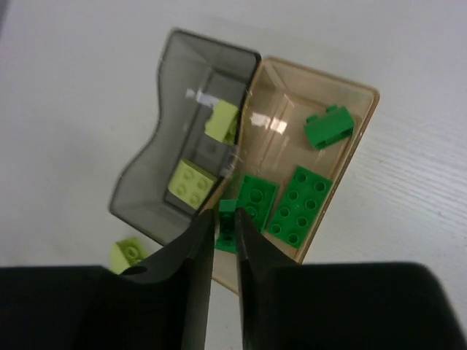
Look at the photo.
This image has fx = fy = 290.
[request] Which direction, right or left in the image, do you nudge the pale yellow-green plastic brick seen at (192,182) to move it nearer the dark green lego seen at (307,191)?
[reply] right
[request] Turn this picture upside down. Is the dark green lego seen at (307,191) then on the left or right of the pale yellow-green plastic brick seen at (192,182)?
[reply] left
